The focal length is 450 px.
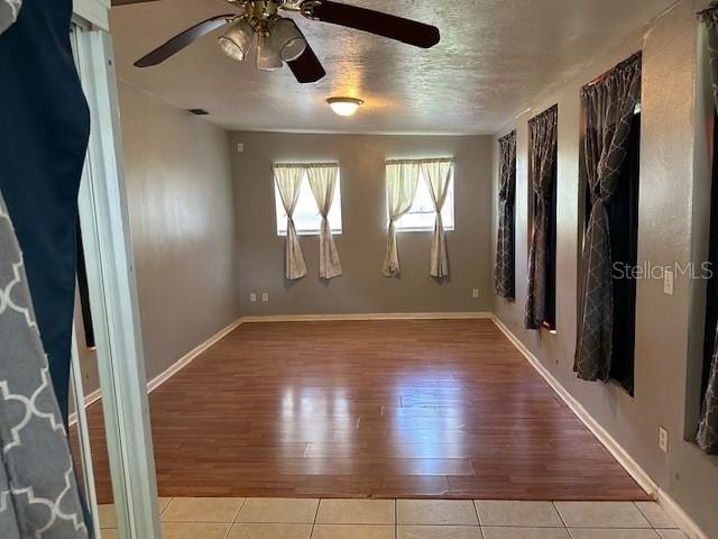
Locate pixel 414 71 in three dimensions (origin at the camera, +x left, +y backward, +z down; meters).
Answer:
(-0.39, -3.21, -1.40)

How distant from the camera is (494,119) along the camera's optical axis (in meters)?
4.92

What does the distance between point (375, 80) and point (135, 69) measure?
1.71 m

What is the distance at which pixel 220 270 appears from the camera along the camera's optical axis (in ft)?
18.2

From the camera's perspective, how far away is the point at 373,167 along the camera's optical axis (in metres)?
6.04

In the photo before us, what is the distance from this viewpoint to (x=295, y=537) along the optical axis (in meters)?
2.04

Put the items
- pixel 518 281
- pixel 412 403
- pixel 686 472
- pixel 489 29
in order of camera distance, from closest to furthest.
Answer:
pixel 686 472 → pixel 489 29 → pixel 412 403 → pixel 518 281

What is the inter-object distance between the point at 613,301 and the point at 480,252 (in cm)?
347

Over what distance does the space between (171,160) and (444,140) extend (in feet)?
11.2

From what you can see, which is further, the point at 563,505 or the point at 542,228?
the point at 542,228

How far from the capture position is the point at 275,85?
11.7 feet

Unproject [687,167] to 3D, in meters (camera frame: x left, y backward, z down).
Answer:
(-1.44, -1.99, -0.44)

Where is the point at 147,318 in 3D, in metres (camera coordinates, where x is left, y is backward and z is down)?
(1.77, -3.81, 0.41)

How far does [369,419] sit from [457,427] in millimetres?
598

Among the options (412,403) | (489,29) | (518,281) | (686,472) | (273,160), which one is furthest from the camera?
(273,160)

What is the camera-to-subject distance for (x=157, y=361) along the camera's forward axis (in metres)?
3.97

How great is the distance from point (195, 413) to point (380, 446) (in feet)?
4.80

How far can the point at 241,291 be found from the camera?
6.29 m

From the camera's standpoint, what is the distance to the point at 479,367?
4211mm

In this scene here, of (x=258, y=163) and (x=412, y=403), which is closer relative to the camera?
(x=412, y=403)

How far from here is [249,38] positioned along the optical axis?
1.94m

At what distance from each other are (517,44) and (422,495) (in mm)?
2576

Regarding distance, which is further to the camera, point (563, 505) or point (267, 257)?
point (267, 257)
